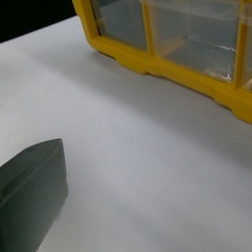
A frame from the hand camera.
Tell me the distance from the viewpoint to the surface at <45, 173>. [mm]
82 millimeters.

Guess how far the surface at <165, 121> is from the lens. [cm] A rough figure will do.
27 centimeters.

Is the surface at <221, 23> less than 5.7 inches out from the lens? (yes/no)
No.

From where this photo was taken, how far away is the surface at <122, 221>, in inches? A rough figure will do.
8 inches.

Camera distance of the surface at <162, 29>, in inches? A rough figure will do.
11 inches.

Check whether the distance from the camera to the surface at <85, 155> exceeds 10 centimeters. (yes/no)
Yes.

